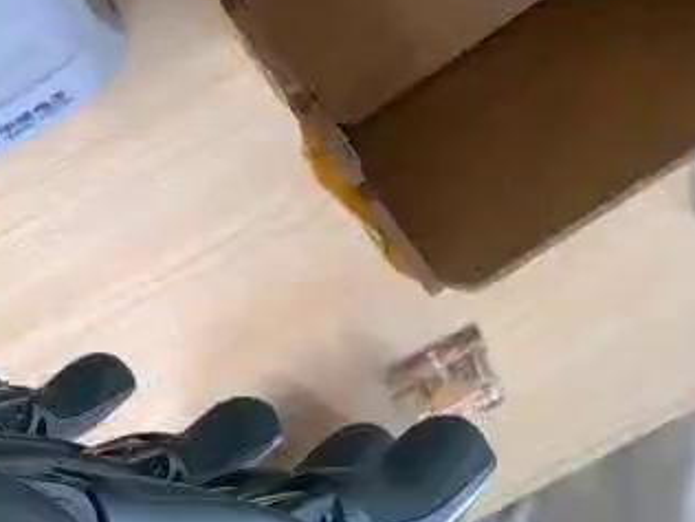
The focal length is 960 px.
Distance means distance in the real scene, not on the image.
**Question:** If I drew a straight line from the spot at column 513, row 298 to the spot at column 522, row 291, how long would it be?
**Answer:** 0.5 centimetres.

**Question:** If I drew a straight line from the spot at column 438, row 29 to the spot at column 12, row 34, how long would it be?
**Answer:** 13.2 centimetres.

**Question:** Kindly provide the distance between the spot at column 177, row 214 and the spot at column 60, row 12.
**Answer:** 11.1 centimetres.

